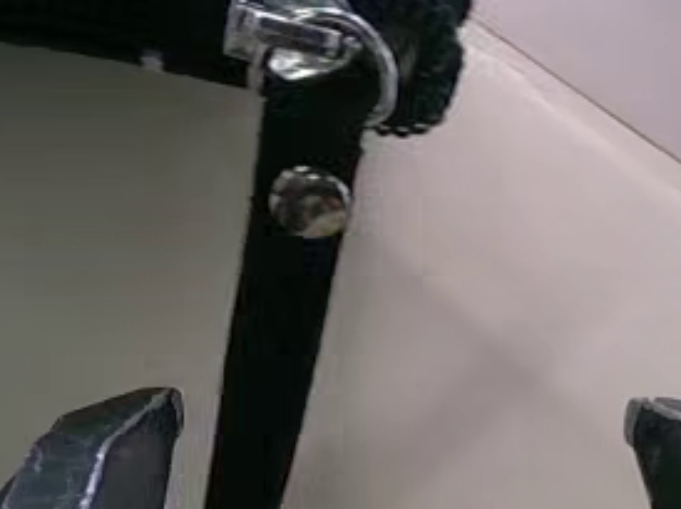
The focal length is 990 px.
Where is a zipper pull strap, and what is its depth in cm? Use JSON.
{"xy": [297, 28], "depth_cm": 8.9}
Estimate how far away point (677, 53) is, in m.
0.168
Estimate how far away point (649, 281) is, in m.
0.142
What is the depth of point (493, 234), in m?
0.143
